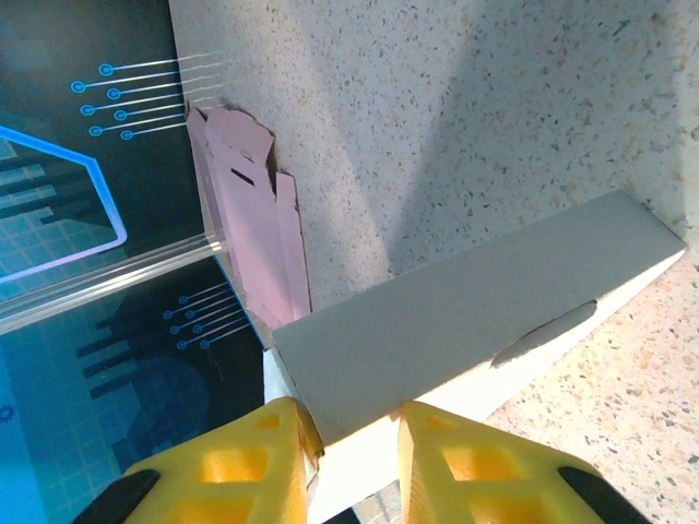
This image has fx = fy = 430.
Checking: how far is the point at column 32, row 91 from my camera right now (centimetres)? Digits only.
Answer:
53.4
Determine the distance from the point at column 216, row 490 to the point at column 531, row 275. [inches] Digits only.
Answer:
3.5
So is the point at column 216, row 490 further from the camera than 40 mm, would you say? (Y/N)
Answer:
Y.
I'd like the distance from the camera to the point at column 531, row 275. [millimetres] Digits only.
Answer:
112
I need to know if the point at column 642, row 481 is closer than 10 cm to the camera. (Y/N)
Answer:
N.
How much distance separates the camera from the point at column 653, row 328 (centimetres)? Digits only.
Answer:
15.1
